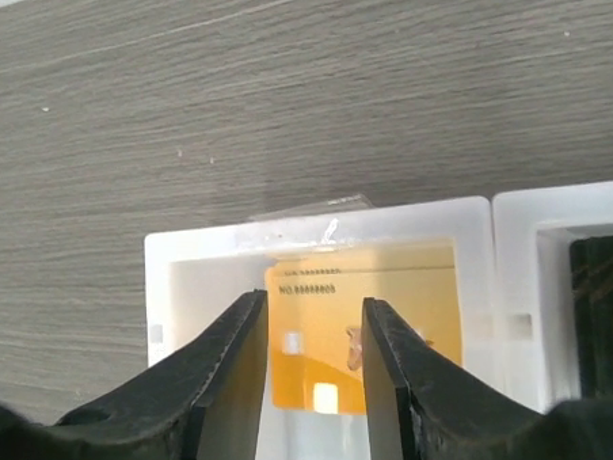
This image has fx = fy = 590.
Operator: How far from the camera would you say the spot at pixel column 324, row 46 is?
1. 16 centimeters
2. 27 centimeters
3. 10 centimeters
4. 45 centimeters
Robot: 2.
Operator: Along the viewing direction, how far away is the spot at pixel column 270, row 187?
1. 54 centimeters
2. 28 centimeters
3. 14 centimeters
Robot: 2.
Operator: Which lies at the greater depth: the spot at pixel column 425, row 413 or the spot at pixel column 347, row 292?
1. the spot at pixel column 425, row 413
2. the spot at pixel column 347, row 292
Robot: 2.
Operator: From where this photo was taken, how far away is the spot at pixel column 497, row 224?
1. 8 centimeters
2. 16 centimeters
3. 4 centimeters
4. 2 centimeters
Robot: 2.
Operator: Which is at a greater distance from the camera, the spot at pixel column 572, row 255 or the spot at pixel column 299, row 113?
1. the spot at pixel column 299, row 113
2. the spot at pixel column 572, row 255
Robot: 1.
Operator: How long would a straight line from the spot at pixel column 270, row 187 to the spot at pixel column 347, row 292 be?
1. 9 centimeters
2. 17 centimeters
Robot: 1.
